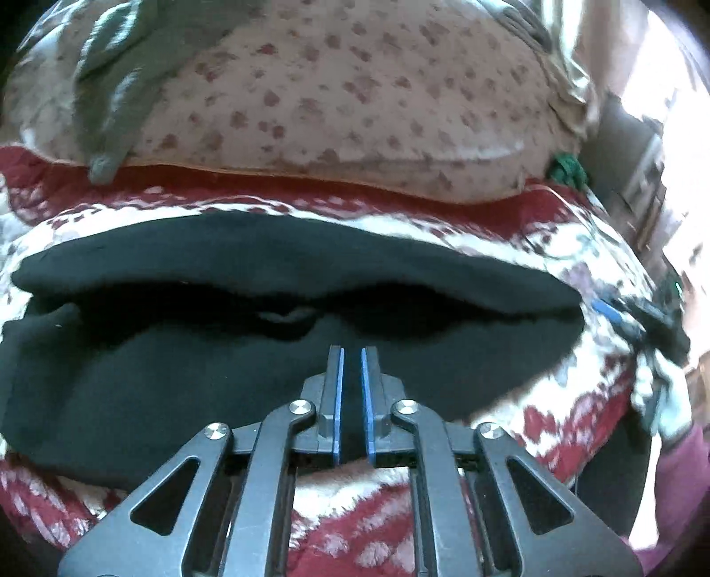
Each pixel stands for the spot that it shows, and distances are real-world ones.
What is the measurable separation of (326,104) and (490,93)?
394 mm

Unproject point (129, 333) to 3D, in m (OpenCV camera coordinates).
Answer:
(-0.142, 0.027, 0.131)

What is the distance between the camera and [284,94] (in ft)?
1.116

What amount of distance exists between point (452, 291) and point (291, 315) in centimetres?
12.9

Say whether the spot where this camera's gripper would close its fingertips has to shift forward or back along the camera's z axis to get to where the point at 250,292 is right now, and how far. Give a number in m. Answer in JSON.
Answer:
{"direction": "forward", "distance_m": 0.029}

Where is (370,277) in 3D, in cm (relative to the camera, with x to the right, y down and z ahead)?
(1.3, -1.0, 18.7)

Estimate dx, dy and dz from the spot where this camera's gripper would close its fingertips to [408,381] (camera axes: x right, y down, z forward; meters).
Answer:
(0.038, 0.025, 0.042)

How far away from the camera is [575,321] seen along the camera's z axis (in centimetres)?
29.9

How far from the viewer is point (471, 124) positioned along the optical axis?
0.462 metres

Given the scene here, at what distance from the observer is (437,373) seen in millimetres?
183

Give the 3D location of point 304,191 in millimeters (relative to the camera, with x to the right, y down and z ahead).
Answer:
(-67, -143, 368)

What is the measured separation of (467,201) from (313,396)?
0.549 metres

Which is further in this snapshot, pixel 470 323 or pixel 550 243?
pixel 550 243

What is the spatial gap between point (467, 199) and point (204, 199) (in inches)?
19.19

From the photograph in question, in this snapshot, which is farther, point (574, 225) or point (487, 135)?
point (487, 135)

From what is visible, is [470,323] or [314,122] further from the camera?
[314,122]

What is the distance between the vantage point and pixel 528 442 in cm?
17.5

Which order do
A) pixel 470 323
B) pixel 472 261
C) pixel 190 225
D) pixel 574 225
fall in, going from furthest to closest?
pixel 574 225, pixel 472 261, pixel 470 323, pixel 190 225

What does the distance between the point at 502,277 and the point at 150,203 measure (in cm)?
41.8

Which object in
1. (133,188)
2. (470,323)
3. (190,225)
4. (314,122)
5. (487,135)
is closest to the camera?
(190,225)

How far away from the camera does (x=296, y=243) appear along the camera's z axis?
183 millimetres

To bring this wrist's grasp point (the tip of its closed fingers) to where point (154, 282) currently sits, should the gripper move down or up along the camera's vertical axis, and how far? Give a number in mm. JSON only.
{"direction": "up", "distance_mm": 40}

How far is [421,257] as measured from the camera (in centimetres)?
22.2

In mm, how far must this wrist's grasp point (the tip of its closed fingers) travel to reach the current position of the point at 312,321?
57

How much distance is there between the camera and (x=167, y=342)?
0.138 m

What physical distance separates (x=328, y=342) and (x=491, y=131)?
59.8cm

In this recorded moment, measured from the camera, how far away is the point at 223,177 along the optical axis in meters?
0.350
